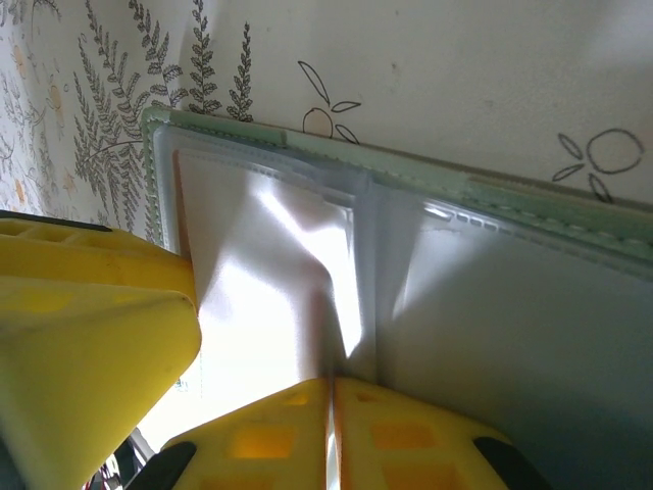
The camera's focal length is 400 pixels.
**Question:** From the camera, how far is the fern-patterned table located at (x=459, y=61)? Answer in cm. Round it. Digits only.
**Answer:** 6

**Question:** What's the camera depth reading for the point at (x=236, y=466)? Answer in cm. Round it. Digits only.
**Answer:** 6

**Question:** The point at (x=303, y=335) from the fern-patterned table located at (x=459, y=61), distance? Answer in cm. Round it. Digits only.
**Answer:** 7

